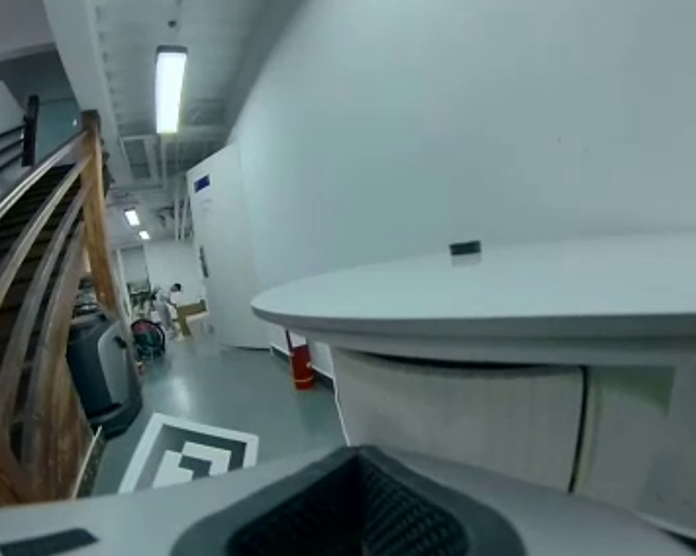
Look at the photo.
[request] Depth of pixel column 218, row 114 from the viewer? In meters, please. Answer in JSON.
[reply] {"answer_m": 2.74}
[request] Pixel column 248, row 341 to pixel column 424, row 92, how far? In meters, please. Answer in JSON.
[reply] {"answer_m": 2.59}
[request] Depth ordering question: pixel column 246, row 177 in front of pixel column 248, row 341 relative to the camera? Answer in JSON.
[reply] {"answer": true}
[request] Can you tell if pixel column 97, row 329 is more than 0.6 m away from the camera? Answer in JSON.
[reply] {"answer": true}
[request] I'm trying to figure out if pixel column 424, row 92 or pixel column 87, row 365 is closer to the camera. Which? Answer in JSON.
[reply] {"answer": "pixel column 424, row 92"}
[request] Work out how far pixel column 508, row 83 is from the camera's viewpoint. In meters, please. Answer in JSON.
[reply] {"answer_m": 0.57}
